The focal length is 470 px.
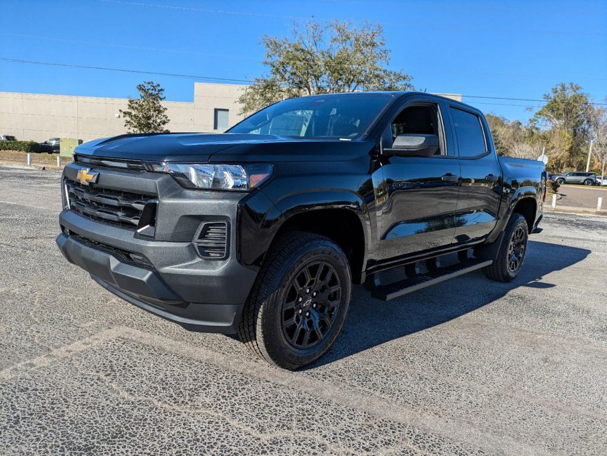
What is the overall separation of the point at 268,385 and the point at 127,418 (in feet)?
2.60

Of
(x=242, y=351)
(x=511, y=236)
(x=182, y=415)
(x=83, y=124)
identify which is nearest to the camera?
(x=182, y=415)

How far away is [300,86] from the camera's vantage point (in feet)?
106

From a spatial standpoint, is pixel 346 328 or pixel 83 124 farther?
pixel 83 124

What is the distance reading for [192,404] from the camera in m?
2.52

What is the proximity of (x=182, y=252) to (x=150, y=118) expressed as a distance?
3161cm

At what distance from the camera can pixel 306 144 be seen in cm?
293

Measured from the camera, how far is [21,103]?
178 ft

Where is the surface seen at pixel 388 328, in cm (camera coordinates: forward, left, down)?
(384, -70, 82)

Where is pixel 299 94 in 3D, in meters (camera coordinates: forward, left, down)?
(32.66, 0.31, -9.25)

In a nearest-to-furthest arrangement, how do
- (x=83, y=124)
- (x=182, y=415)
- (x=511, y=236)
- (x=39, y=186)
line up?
1. (x=182, y=415)
2. (x=511, y=236)
3. (x=39, y=186)
4. (x=83, y=124)

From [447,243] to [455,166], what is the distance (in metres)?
0.69

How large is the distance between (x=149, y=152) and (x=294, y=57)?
3034 centimetres

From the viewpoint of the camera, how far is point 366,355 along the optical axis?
10.8 ft

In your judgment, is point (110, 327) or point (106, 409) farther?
point (110, 327)

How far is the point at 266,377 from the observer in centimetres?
287

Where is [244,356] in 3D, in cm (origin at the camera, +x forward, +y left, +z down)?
(312, 39, 85)

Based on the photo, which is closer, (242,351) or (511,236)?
(242,351)

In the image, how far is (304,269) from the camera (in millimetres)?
2865

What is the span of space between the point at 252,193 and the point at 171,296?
2.32 ft

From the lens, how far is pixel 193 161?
2516 millimetres

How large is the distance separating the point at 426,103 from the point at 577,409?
259 centimetres

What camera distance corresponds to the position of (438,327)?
3951 mm
